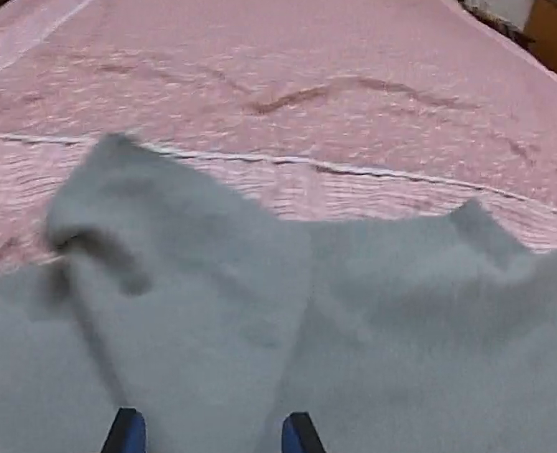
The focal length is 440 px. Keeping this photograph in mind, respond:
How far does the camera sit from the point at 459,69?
705mm

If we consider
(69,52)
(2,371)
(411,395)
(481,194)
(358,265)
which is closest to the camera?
(2,371)

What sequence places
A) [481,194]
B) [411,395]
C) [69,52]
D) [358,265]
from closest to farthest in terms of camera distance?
[411,395] → [358,265] → [481,194] → [69,52]

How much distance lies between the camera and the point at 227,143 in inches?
13.46

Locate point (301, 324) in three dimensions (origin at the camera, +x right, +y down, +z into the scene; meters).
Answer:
(0.012, 0.049, 0.219)

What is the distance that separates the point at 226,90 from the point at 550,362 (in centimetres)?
36.3

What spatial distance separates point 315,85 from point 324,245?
0.840 ft

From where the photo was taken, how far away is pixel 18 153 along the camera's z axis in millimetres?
288

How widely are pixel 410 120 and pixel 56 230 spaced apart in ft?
1.24

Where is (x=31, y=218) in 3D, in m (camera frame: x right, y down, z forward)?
(-0.151, -0.010, 0.241)

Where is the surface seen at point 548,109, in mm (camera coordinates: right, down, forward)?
(510, -241, 693)

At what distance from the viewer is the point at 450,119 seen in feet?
1.59

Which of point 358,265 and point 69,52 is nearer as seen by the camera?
point 358,265

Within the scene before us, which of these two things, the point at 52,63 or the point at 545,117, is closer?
the point at 52,63

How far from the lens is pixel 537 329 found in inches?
10.48

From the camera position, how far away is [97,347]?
182 millimetres

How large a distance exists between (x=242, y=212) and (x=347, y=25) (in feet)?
2.19

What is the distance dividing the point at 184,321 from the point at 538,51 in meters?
2.67

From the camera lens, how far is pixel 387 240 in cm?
28.3

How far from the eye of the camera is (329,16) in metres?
0.81

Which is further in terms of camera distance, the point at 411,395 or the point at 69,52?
the point at 69,52

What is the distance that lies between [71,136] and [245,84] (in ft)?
0.63

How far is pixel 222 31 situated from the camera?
59.9 centimetres
